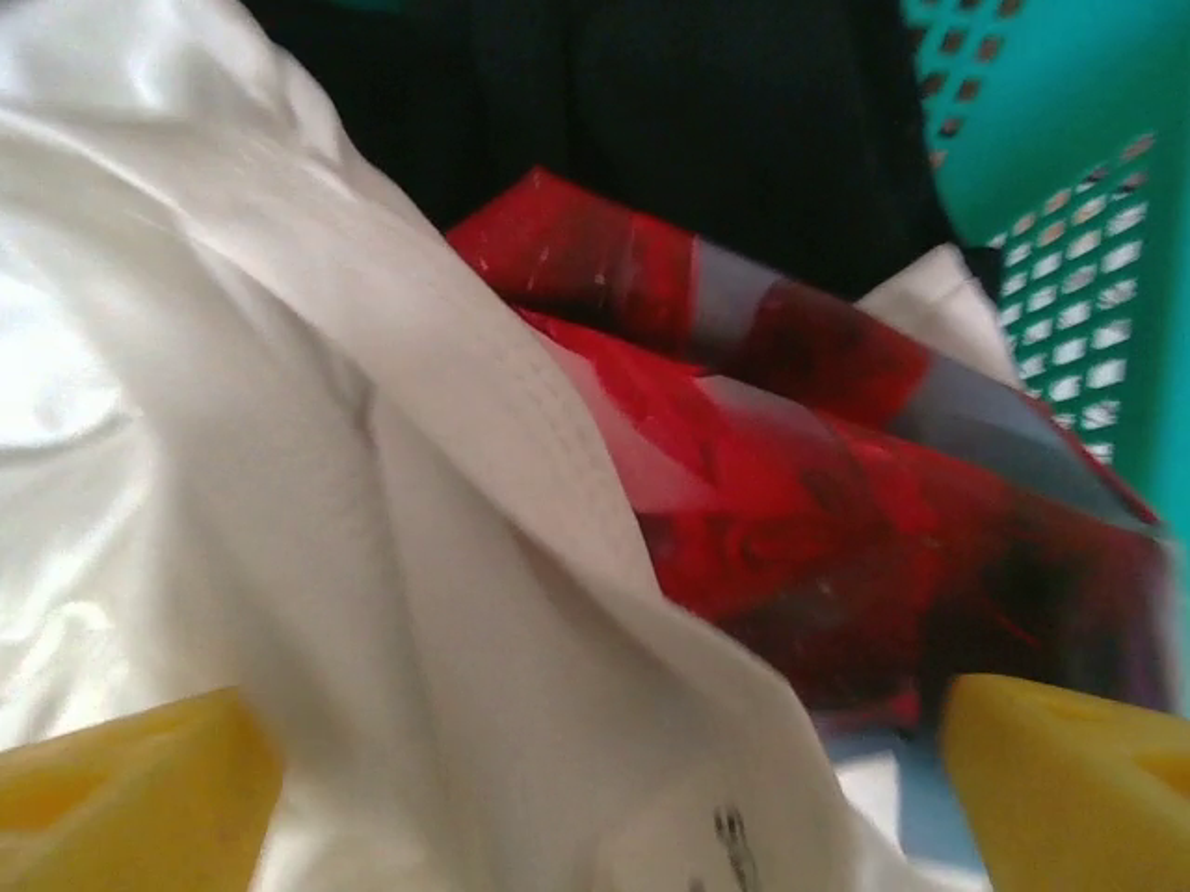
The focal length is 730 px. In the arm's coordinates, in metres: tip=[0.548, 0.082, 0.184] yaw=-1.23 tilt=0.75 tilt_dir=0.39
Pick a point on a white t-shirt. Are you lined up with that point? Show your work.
White t-shirt: pixel (279, 484)
Going straight down, the gripper lands at: (615, 712)
Gap right in the picture ≈ -0.045 m
Gap up in the picture ≈ 0.030 m
Picture right, in the arm's axes = (cos(yaw), sin(yaw)) = (cos(-1.23), sin(-1.23)) = (0.334, -0.942)
Picture up, in the arm's axes = (-sin(yaw), cos(yaw)) = (0.942, 0.334)
Move = gap right * picture right + gap up * picture up = -0.045 * (0.334, -0.942) + 0.030 * (0.942, 0.334) = (0.013, 0.052) m
Target = tip + move = (0.548, 0.082) + (0.013, 0.052) = (0.561, 0.134) m
Length of the move = sqrt(0.013^2 + 0.052^2) = 0.054 m
Lined up (within 0.02 m)? 0.054 >= 0.02, so no
